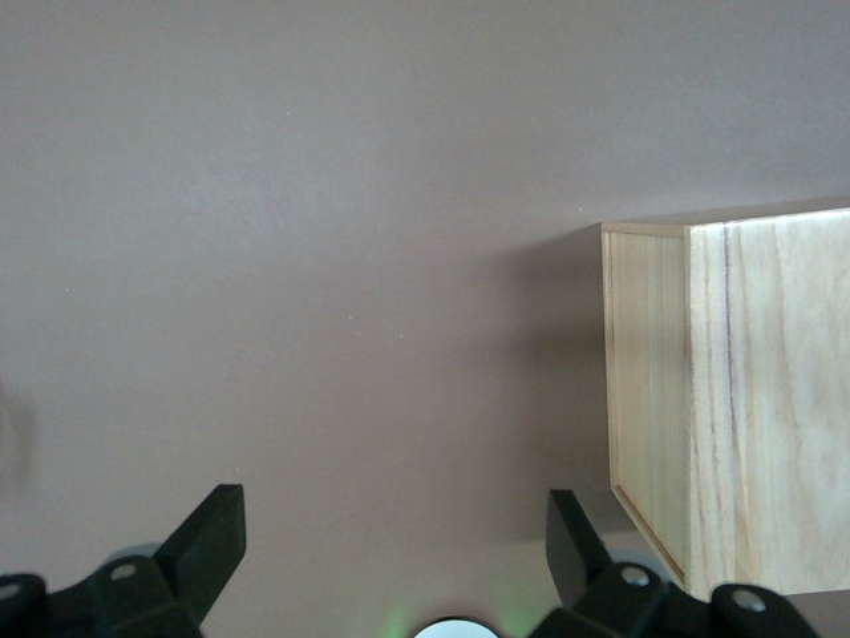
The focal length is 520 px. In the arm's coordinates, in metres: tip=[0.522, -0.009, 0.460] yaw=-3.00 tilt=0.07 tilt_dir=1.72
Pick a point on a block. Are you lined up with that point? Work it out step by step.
Block: pixel (727, 309)
Going straight down, the gripper lands at: (420, 313)
Error right in the picture ≈ 0.253 m
Error up in the picture ≈ 0.029 m
Picture right, in the arm's axes = (cos(yaw), sin(yaw)) = (cos(-3.00), sin(-3.00)) = (-0.990, -0.141)
Picture up, in the arm's axes = (-sin(yaw), cos(yaw)) = (0.141, -0.990)
Move = error right × picture right + error up × picture up = 0.253 × (-0.990, -0.141) + 0.029 × (0.141, -0.990) = (-0.246, -0.064) m
New position = tip + move = (0.522, -0.009) + (-0.246, -0.064) = (0.276, -0.073) m
Length of the move = √((-0.246)² + (-0.064)²) = 0.254 m
Lined up (within 0.02 m)? 0.254 ≥ 0.02, so no
